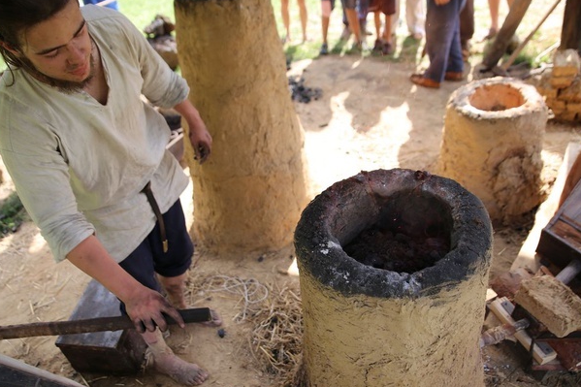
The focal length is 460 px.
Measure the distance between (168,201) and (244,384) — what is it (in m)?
1.27

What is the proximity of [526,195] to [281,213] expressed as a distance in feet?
6.64

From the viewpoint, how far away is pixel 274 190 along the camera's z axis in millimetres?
3693

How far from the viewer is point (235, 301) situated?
3.50 m

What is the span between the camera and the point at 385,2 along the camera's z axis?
684 centimetres

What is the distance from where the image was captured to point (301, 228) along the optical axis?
1774 millimetres

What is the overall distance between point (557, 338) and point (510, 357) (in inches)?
15.7

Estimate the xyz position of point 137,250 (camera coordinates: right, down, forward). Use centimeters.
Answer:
(-82, 31, 243)

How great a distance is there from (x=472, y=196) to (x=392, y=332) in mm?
637

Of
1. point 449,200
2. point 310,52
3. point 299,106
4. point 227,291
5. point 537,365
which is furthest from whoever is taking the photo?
point 310,52

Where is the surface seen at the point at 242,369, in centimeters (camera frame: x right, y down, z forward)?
(-32, 114, 296)

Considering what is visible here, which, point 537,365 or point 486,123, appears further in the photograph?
point 486,123

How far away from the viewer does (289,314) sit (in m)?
3.26

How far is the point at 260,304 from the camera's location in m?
3.43

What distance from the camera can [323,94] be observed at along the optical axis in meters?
6.37

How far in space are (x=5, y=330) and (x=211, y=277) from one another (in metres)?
1.77

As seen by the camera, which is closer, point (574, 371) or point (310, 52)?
point (574, 371)

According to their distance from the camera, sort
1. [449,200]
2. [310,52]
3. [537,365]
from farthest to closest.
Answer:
[310,52]
[537,365]
[449,200]

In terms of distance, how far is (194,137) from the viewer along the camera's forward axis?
287 cm

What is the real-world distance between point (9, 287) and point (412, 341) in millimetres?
3798

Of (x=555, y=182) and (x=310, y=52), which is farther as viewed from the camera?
(x=310, y=52)

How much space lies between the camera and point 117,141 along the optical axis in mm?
2004

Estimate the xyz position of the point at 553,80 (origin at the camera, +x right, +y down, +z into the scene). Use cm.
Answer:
(277, -118, 502)
